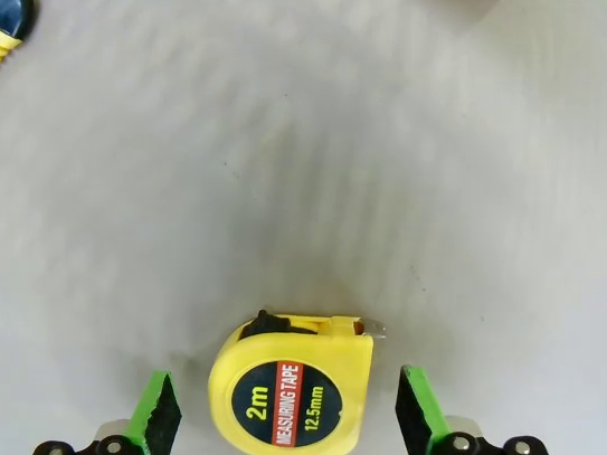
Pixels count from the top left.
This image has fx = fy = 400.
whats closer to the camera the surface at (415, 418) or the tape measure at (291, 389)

the surface at (415, 418)

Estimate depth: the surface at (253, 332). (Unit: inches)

~5.2in

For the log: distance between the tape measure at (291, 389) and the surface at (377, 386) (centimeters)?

~4.4cm

